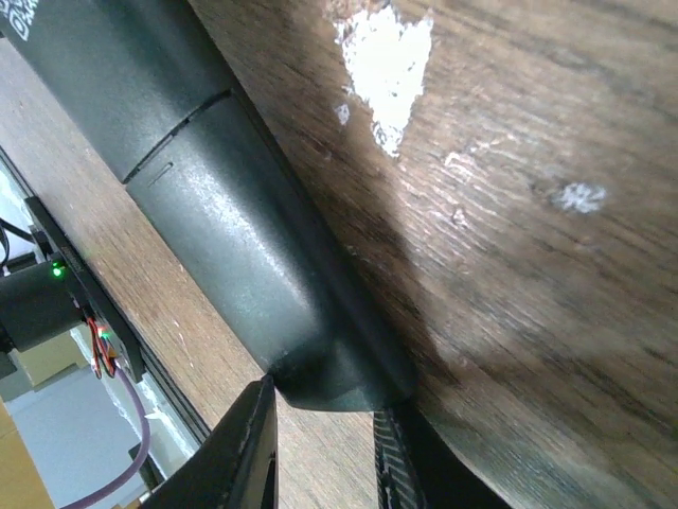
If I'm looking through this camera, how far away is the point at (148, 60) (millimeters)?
63 millimeters
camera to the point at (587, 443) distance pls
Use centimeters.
6.3 centimeters
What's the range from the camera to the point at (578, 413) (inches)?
2.4 inches
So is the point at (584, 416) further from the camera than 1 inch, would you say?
yes
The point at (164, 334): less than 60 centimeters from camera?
yes
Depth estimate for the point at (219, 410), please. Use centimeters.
22.3 centimeters
